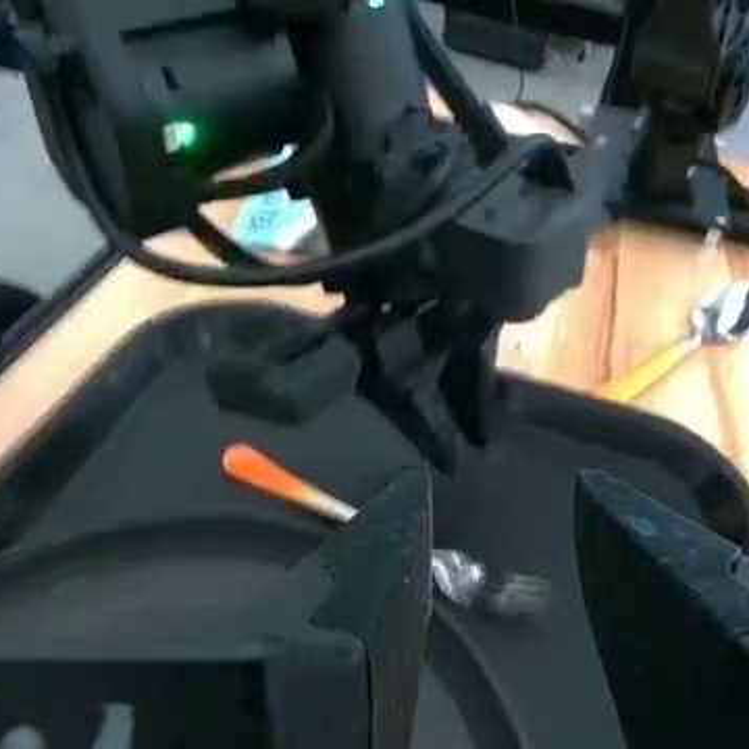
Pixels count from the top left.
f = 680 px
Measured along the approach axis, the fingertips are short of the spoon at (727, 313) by 37 cm.
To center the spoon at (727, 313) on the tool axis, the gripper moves 19 cm to the right and 7 cm down.
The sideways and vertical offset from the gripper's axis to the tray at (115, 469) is 17 cm to the left and 10 cm down.
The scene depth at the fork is 31 cm.
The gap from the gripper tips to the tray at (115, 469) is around 28 cm.
